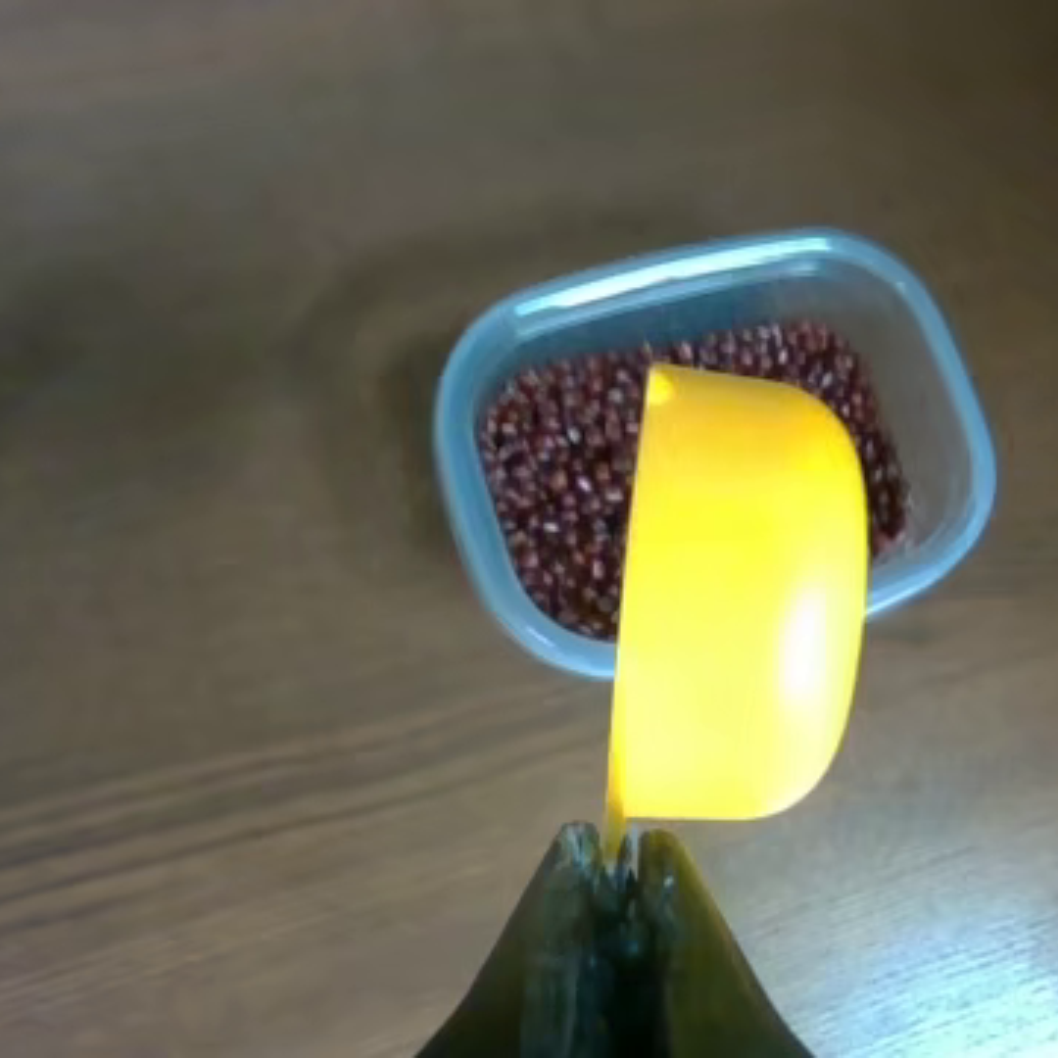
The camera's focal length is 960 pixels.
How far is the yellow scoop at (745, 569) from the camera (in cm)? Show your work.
Physical span ≈ 4.6 cm
Edge pixels: (723, 819), (763, 383)
Span in pixels = √((763 - 723)² + (819 - 383)²) = 438 px
Depth = focal length · physical span / span in pixels = 960 · 4.6 / 438 = 10.1 cm
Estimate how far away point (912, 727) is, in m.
0.34
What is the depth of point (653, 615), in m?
0.09
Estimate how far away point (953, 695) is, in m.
0.35
